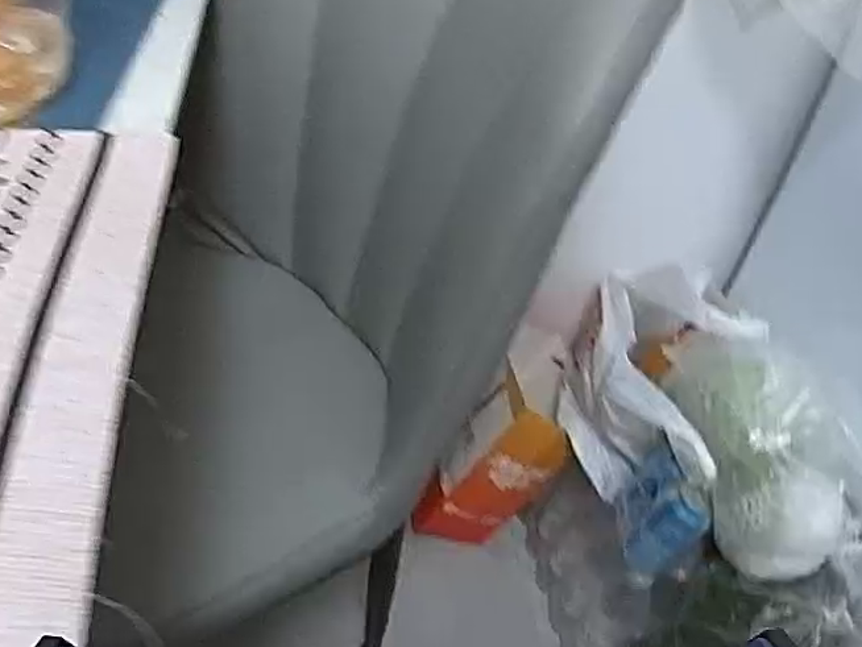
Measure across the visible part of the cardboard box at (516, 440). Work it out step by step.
Actual size ~ 28.9 cm
Opposite edges: (456, 540), (562, 364)
Size in pixels = sqrt((562 - 456)**2 + (540 - 364)**2) = 205 px
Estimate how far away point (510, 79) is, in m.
0.529
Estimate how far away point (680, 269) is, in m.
0.965
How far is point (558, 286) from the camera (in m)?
1.097
